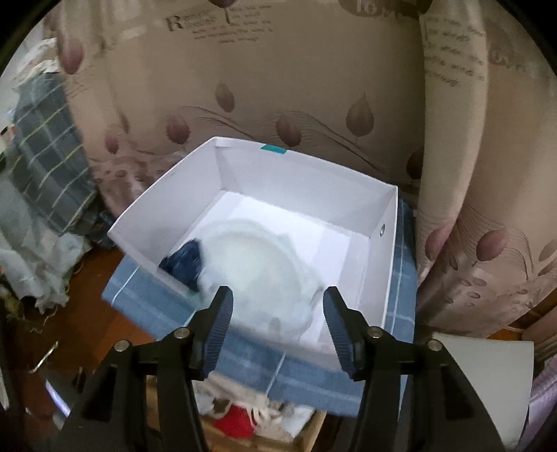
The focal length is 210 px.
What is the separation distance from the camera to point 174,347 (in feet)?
0.220

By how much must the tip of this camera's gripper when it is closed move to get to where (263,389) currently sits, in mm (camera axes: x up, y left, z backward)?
(-134, 18, -64)

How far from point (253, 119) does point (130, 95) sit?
0.331m

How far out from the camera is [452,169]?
0.176 meters

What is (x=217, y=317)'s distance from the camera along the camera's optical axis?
0.289 ft

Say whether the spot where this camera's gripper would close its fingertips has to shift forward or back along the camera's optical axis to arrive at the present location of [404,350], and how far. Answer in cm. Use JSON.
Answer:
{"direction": "back", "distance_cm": 6.3}

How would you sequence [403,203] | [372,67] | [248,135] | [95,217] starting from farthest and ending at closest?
1. [95,217]
2. [248,135]
3. [403,203]
4. [372,67]

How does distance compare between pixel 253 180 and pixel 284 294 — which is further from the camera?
pixel 253 180

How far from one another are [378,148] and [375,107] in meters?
0.092

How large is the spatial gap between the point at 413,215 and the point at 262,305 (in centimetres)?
33.8

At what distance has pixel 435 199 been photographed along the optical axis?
0.719 feet

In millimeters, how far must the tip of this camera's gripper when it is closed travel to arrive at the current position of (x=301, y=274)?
162

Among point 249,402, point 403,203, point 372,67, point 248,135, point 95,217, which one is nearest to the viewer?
point 372,67

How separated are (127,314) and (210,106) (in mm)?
453

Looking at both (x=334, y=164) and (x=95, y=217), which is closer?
(x=334, y=164)

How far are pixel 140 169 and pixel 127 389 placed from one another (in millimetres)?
647

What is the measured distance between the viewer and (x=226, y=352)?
0.221 metres

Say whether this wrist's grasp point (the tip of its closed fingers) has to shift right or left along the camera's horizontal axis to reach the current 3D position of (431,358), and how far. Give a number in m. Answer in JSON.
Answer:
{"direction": "right", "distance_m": 0.056}

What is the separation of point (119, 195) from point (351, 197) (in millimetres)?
726

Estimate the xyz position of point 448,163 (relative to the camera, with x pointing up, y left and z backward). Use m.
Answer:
(0.083, -0.194, -0.178)

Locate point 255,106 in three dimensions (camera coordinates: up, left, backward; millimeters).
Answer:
(271, 50, -392)

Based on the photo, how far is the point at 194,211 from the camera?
33.8cm

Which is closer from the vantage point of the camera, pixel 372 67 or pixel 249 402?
pixel 372 67

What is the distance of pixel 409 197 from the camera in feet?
1.376

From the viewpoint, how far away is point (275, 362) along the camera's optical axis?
217mm

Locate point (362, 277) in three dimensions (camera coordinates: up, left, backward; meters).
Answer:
(-0.060, -0.121, -0.291)

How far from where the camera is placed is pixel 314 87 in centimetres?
30.5
